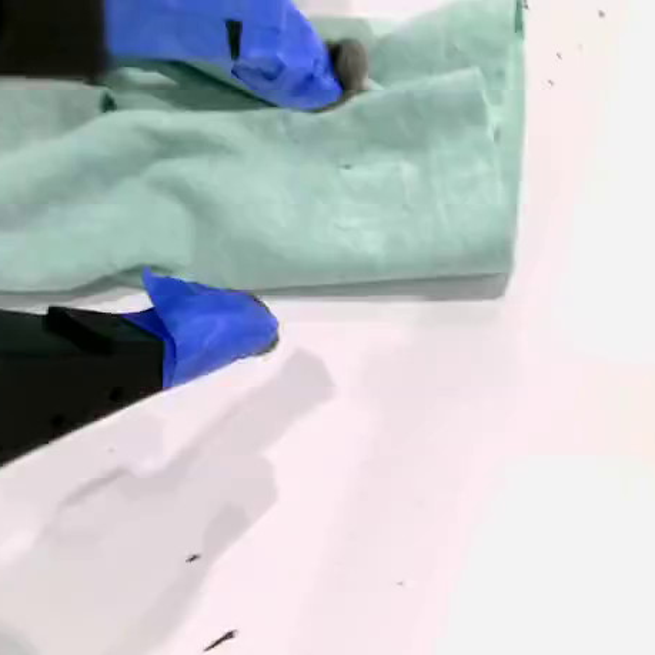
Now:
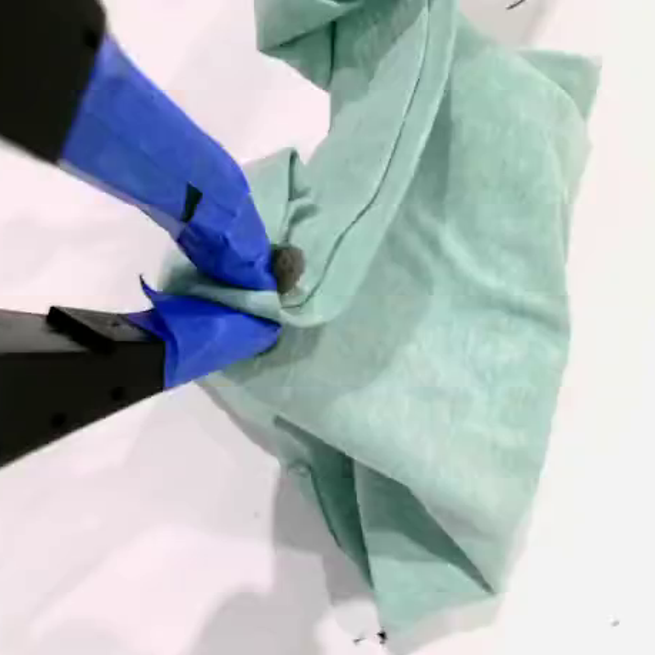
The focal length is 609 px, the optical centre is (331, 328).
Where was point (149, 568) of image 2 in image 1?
out of view
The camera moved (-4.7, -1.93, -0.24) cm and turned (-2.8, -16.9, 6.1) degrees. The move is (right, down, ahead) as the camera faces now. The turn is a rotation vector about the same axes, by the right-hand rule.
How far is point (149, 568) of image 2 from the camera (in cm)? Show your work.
In image 1: out of view, so can't triangulate
Depth ~ 21.4 cm
